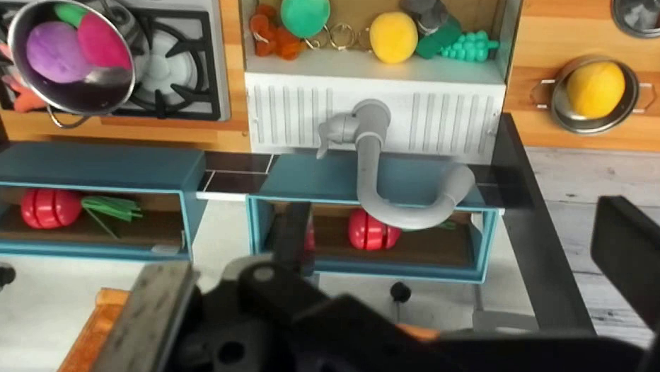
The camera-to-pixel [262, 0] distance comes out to 678 mm.
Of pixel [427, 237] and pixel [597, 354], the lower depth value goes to pixel [597, 354].
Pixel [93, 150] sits 676 mm from the camera.
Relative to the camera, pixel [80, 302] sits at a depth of 1871 mm.
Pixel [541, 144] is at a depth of 638 mm.
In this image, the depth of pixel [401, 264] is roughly 588 mm.
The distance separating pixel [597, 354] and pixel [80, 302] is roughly 2026 mm.
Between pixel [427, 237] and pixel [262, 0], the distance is 371 mm.
